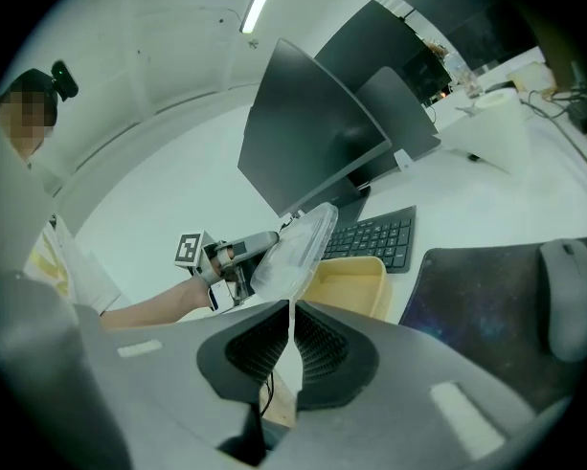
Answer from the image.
> Please verify whether the lens is less than 40 cm from the spot at [359, 282]. True or false?
True
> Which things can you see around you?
I can see monitors, a keyboard, a mouse on a dark mouse pad, a yellow container, a clear lid, cables and a person with another gripper.
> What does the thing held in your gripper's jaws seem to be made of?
It seems to be made of clear plastic.
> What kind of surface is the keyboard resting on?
A white desk
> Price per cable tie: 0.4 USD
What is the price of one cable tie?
One cable tie costs 0.4 USD.
